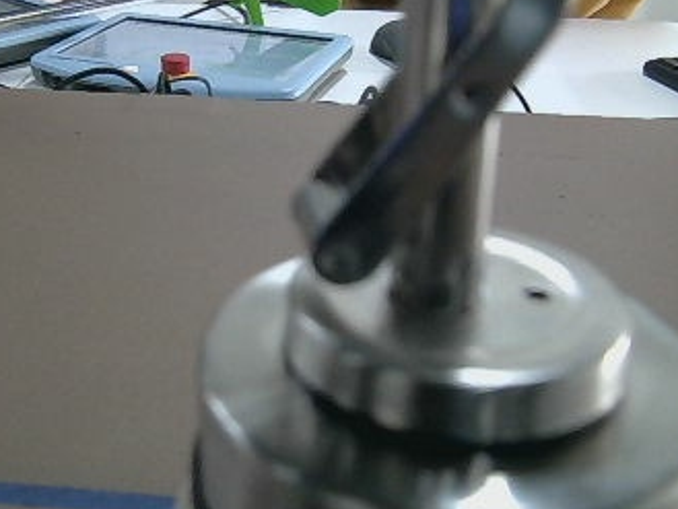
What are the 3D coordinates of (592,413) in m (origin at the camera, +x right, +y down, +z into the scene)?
(0.023, 0.015, 0.092)

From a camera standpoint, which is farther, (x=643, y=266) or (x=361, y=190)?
(x=643, y=266)

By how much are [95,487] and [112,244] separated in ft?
0.570

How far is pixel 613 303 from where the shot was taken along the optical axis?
3.87 inches

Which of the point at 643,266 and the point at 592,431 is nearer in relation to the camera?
the point at 592,431

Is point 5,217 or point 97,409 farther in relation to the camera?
point 5,217

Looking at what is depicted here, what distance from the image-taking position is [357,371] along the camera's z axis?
0.291ft

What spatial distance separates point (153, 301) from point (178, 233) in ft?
0.222

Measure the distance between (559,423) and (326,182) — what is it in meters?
0.030

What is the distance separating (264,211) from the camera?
1.661 feet

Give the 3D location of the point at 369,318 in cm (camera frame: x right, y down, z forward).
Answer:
(0.3, 0.6, 9.2)

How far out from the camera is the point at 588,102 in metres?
1.014

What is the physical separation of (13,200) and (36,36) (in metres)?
0.581

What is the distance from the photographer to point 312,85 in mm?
937

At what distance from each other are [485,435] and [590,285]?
2.2 centimetres

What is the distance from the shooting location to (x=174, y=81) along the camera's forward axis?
88.7 centimetres

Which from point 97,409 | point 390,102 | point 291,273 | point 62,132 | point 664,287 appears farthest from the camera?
point 62,132

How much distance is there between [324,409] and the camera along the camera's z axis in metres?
0.092

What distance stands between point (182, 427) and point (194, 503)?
25.5cm

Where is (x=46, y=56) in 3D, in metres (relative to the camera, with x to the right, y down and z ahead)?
(-0.306, -0.208, 0.970)

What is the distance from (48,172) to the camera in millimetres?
535

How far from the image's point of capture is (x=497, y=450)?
8.9 cm

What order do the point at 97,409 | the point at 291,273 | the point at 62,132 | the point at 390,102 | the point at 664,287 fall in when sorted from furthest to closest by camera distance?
the point at 62,132 > the point at 664,287 > the point at 97,409 > the point at 291,273 > the point at 390,102
